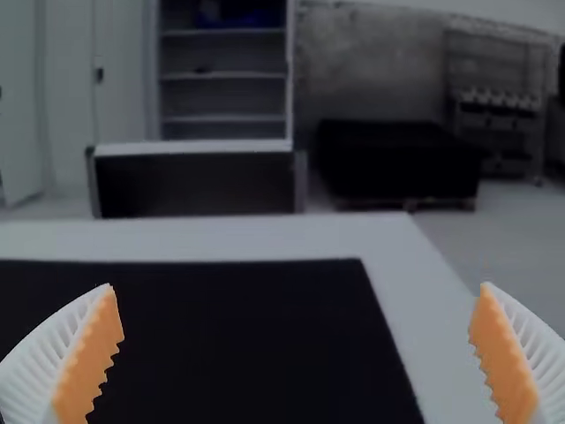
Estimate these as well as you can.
Q1. Determine whether the spot at x=79, y=255 or the spot at x=535, y=139 is closer to the camera.
A1. spot at x=79, y=255

Q2. depth from camera for the spot at x=443, y=77
[metres] Just the number.
A2. 3.71

Q3. Can you tell if the spot at x=177, y=28 is closer to the camera than the spot at x=217, y=256? (Y/N)
A3. N

Q4. How far does the spot at x=448, y=62 lie from the point of view of this shot? [metres] Just the number.
A4. 3.65

Q5. Judging from the image, how far is the spot at x=79, y=255 from the spot at x=177, y=28? [metres] Just the number.
A5. 2.91

Q6. Tell me the distance between the camera and the spot at x=46, y=113. [metres] Just the number.
A6. 3.29

